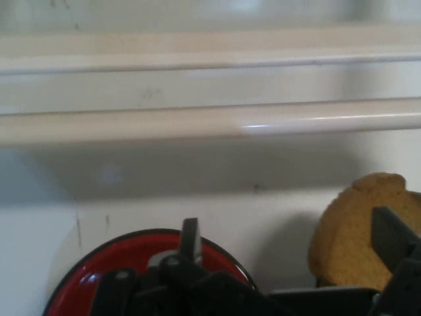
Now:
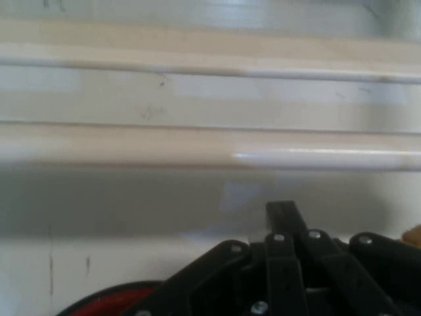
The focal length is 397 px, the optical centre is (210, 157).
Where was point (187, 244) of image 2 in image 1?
[186, 201]
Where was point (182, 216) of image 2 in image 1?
[181, 179]
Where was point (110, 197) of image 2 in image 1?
[120, 166]
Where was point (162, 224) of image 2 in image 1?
[164, 186]
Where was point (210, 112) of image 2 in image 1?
[201, 89]
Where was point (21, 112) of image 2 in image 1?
[42, 101]
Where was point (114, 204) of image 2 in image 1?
[124, 172]
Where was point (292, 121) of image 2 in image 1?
[273, 92]
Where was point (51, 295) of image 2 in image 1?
[80, 246]
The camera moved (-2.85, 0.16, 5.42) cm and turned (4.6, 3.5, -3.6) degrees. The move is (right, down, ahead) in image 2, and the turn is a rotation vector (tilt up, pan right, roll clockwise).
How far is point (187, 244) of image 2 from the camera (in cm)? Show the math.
In image 1: (186, 201)
Lens distortion: small
Corrected for the turn = (186, 201) rotated by (-4.6, -3.5, 3.6) degrees = (157, 232)
Parallax in x = 157 − 187 = -30 px
Pixels from centre = 157 − 210 = -53 px
Depth = (focal length × move right − pixels from centre × move ahead) / parallax = (397 × (-2.85) − (-53) × 5.42) / (-30) = (-1131.45 − (-287.26)) / (-30) = -844.19 / (-30) = 28.1 cm
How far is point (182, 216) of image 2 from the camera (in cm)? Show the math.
In image 1: (181, 179)
Lens distortion: small
Corrected for the turn = (181, 179) rotated by (-4.6, -3.5, 3.6) degrees = (154, 209)
Parallax in x = 154 − 182 = -28 px
Pixels from centre = 154 − 210 = -56 px
Depth = (focal length × move right − pixels from centre × move ahead) / parallax = (397 × (-2.85) − (-56) × 5.42) / (-28) = (-1131.45 − (-303.52)) / (-28) = -827.93 / (-28) = 29.6 cm
